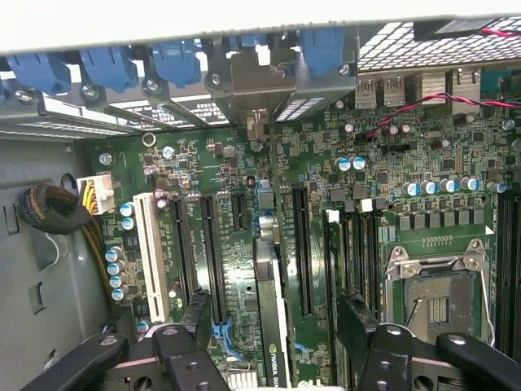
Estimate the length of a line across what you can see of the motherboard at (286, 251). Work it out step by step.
Actual size: about 27.1 cm
Opposite edges: (110, 280), (496, 218)
Size in the image = sqrt((496 - 110)^2 + (280 - 218)^2) = 391 px
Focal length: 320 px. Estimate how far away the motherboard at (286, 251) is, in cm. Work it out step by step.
Depth = focal length * actual size / size in the image = 320 * 27.1 / 391 = 22.2 cm
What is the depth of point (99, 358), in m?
0.086
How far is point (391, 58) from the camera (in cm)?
15.2
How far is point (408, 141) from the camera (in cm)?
21.3
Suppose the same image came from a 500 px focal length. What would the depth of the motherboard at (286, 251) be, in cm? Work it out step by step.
Depth = focal length * actual size / size in the image = 500 * 27.1 / 391 = 34.7 cm
